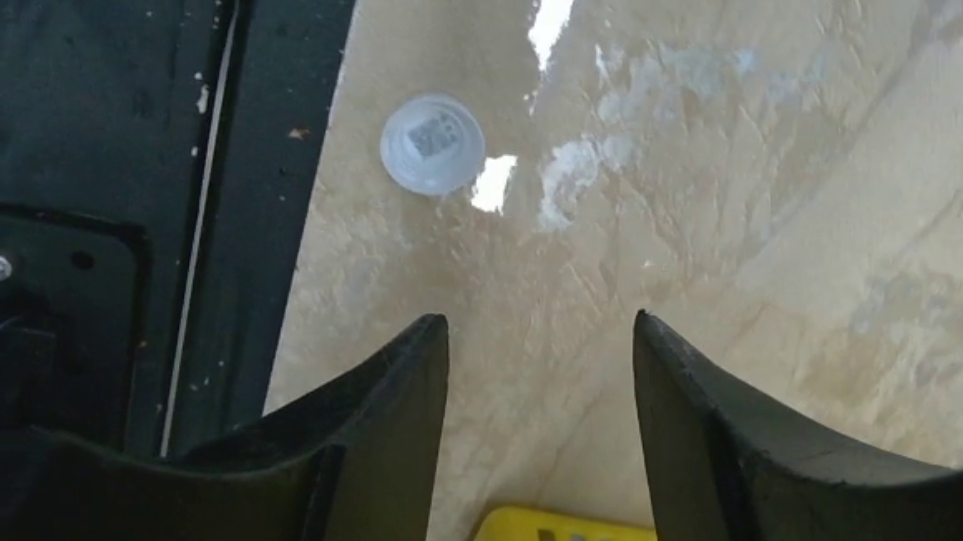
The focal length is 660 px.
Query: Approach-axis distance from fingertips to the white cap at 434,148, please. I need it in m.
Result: 0.079 metres.
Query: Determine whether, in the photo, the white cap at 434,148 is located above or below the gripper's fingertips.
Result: Above.
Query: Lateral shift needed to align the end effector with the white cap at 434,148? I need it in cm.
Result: Left by 3.5 centimetres.
